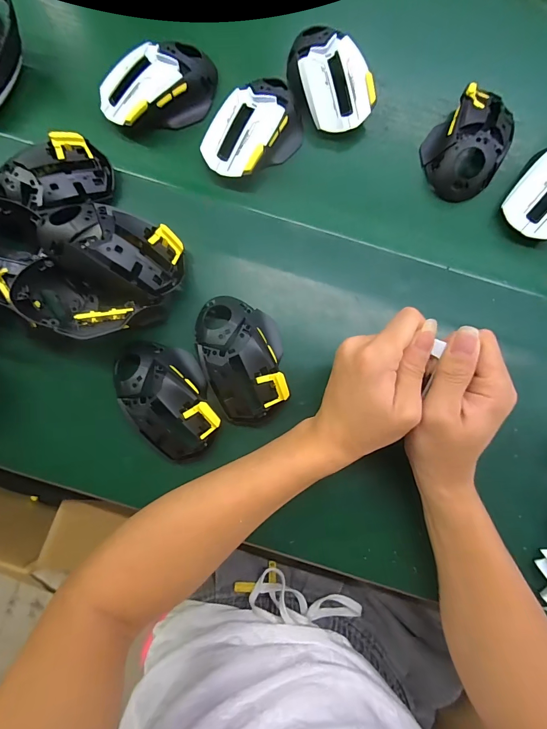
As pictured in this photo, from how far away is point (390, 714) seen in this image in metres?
0.320

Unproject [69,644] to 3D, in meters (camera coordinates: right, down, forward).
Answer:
(-0.129, 0.178, 0.220)

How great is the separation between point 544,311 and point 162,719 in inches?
19.91

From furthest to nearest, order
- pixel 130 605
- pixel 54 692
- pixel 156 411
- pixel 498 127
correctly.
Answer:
pixel 498 127 > pixel 156 411 > pixel 130 605 > pixel 54 692

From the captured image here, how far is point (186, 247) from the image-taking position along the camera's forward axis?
0.332m

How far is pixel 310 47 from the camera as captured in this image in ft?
1.083

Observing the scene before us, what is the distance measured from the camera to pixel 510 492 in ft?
1.062

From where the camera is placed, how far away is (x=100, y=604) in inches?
9.41

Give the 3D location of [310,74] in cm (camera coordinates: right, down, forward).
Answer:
(3.5, -27.8, 33.2)

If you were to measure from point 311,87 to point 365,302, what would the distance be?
215 millimetres

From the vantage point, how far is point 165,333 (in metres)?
0.328

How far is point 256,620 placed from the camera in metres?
0.354

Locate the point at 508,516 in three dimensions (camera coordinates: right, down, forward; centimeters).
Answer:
(21.9, 14.2, 32.3)

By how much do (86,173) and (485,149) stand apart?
37.0 centimetres

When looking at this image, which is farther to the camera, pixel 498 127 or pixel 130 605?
pixel 498 127

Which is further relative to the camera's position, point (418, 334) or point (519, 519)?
point (519, 519)

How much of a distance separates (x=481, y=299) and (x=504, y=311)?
0.025 m

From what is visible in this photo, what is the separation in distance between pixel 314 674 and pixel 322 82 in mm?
545

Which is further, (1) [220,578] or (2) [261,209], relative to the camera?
(1) [220,578]

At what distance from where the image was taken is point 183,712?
0.959 feet

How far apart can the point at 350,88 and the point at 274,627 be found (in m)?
0.533

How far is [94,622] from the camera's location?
0.757 ft

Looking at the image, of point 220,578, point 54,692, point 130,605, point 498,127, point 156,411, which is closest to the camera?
point 54,692
